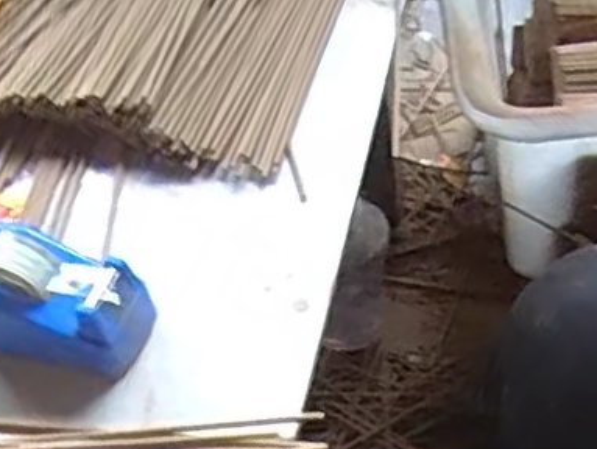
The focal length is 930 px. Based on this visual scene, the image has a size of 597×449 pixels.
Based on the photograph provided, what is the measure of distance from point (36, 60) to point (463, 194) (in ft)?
1.98

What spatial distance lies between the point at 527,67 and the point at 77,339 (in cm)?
68.2

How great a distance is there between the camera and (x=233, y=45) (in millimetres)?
639

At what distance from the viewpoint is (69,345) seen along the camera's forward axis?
1.578ft

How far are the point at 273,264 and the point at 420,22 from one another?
87.0 cm

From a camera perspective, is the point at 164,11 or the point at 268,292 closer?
the point at 268,292

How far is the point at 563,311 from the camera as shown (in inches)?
18.91

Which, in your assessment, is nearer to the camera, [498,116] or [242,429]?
[242,429]

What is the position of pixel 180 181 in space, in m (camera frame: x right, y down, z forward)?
(-0.073, -0.026, 0.576)

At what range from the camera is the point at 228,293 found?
1.719ft

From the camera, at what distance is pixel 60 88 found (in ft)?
1.96

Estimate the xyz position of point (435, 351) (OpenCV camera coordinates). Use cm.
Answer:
(14.6, 13.5, 97.7)

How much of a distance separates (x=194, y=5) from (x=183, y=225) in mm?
178

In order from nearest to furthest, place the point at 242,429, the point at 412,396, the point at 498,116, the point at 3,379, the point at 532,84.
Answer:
the point at 242,429
the point at 3,379
the point at 498,116
the point at 412,396
the point at 532,84

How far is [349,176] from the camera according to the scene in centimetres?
55.0

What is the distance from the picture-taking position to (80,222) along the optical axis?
56.9cm

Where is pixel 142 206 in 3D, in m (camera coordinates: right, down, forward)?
(-0.094, -0.011, 0.566)

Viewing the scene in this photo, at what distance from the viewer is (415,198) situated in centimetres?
107.7

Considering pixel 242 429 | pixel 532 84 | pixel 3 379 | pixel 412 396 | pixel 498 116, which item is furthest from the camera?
pixel 532 84

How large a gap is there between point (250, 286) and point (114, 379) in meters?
0.09

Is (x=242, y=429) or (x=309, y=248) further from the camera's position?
(x=309, y=248)

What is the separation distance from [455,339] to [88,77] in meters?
0.54

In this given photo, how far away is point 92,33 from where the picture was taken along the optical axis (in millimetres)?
632
